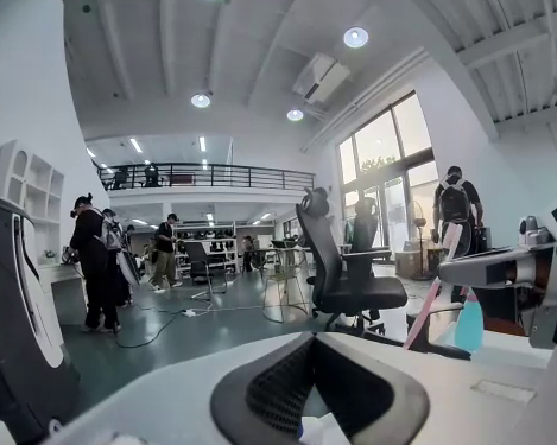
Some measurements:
camera to the spot at pixel (323, 255) longer than camera to the spot at pixel (248, 97)? True or false? false
Relative to the camera, is the spot at pixel (317, 201) nearer than the spot at pixel (222, 325)? True or false? true
Find the depth of the spot at pixel (283, 145). [cm] No need to be exact. Write numbers in words. six hundred sixty-three centimetres
Depth reading at the spot at pixel (324, 233)? [cm] No need to be exact. Write numbers in words. one hundred twenty-six centimetres
